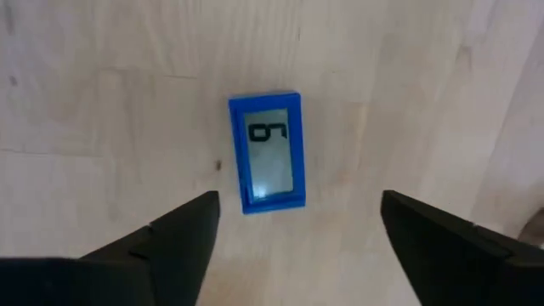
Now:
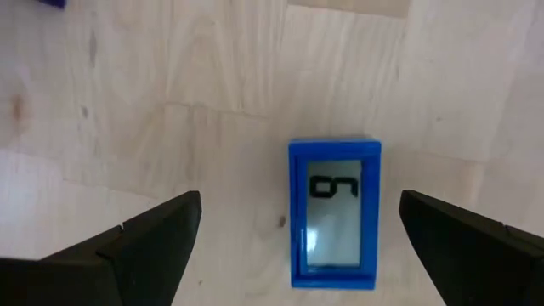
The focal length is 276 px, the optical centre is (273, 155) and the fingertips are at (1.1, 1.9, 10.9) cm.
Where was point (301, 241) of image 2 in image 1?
[247, 178]
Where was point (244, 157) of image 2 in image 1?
[179, 114]
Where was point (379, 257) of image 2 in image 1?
[306, 182]
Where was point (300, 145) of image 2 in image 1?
[238, 101]
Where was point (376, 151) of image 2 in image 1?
[297, 101]
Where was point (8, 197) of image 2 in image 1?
out of view
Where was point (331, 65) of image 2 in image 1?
[246, 27]
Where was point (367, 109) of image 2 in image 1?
[278, 65]
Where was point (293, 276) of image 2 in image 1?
[244, 206]
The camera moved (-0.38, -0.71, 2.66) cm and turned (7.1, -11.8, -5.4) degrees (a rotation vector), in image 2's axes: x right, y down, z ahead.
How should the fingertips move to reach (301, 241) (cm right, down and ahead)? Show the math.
Match in image 1: (247, 178)
Lens distortion: small
With the camera's turn undone = (247, 178) rotated by (-7.1, 11.8, 5.4) degrees = (300, 213)
Shift in y = 213 - 241 = -28 px
Pixels from centre = 213 - 155 = 58 px
Depth = (focal length * move down - pixels from centre * move ahead) / shift = (276 * (-0.71) - 58 * 2.66) / (-28) = (-195.96 - 154.28) / (-28) = -350.24 / (-28) = 12.5 cm
Right of the camera = (x - centre x) * depth / focal length = (301 - 273) * 12.5 / 276 = 1.3 cm
Down from the camera = (y - centre y) * depth / focal length = (241 - 155) * 12.5 / 276 = 3.9 cm
Offset = (right, down, depth) - fingertips = (1.3, 3.9, 12.5) - (1.1, 1.9, 10.9) = (0.2, 2.0, 1.6) cm
Between the fingers? no
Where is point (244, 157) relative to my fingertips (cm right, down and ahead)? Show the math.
Match in image 1: (179, 114)
Lens distortion: small
With the camera's turn undone = (179, 114) rotated by (-7.1, 11.8, 5.4) degrees = (242, 144)
Shift in y = 144 - 157 = -13 px
Pixels from centre = 144 - 155 = -11 px
Depth = (focal length * move down - pixels from centre * move ahead) / shift = (276 * (-0.71) - (-11) * 2.66) / (-13) = (-195.96 - (-29.26)) / (-13) = -166.7 / (-13) = 12.8 cm
Right of the camera = (x - centre x) * depth / focal length = (244 - 273) * 12.8 / 276 = -1.3 cm
Down from the camera = (y - centre y) * depth / focal length = (157 - 155) * 12.8 / 276 = 0.1 cm
Offset = (right, down, depth) - fingertips = (-1.3, 0.1, 12.8) - (1.1, 1.9, 10.9) = (-2.4, -1.8, 1.9) cm
Between the fingers? no
